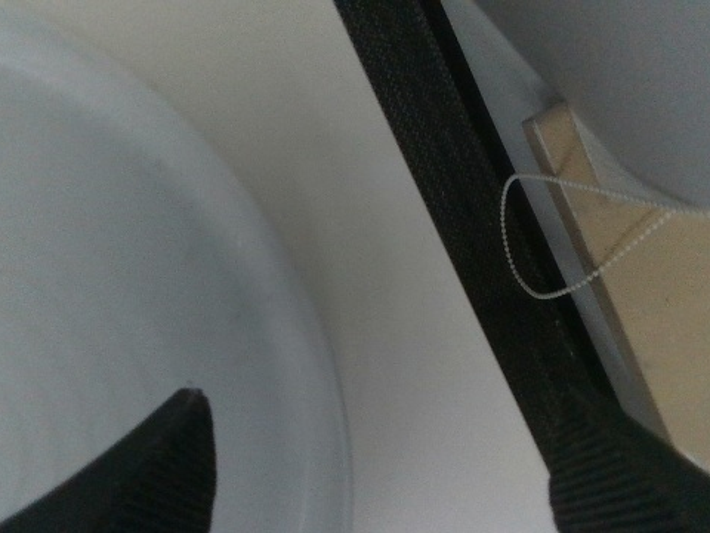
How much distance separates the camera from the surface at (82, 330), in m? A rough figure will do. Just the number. 0.16
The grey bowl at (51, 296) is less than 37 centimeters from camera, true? yes
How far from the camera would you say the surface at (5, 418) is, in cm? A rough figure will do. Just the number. 17
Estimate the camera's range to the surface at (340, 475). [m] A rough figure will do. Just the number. 0.17
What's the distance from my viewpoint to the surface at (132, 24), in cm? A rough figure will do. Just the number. 15
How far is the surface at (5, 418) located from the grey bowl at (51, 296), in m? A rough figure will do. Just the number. 0.03
